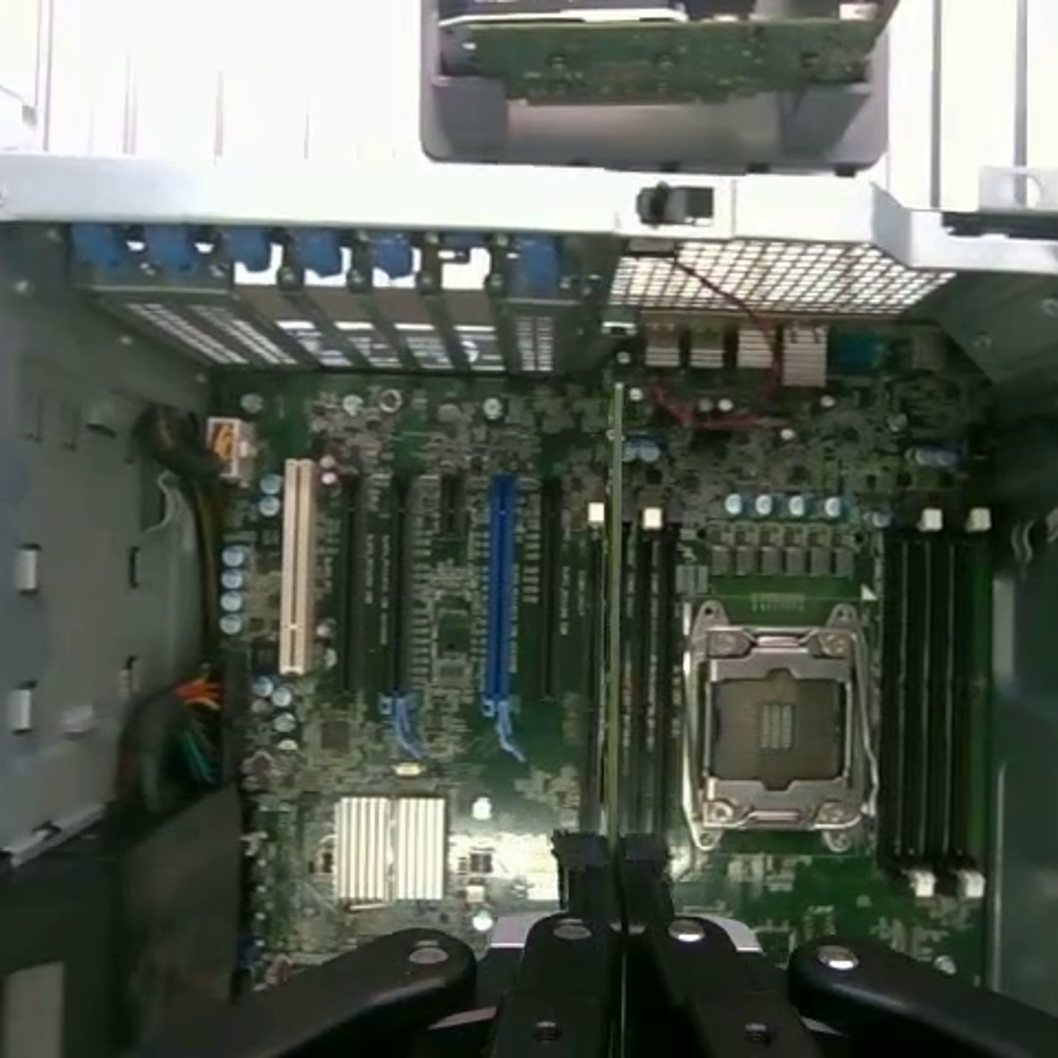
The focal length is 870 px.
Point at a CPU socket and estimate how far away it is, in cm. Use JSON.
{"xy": [776, 743], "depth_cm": 36.0}
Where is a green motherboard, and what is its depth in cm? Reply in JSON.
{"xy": [521, 545], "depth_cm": 36.2}
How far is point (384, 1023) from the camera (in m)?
0.08
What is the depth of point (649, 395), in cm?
36.4
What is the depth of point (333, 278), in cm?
25.2
